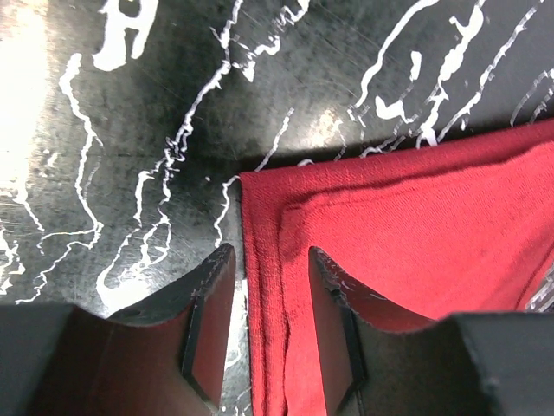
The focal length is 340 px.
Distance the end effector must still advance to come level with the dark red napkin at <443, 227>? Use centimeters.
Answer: 3.8cm
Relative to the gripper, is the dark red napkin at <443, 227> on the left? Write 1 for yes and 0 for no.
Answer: 0
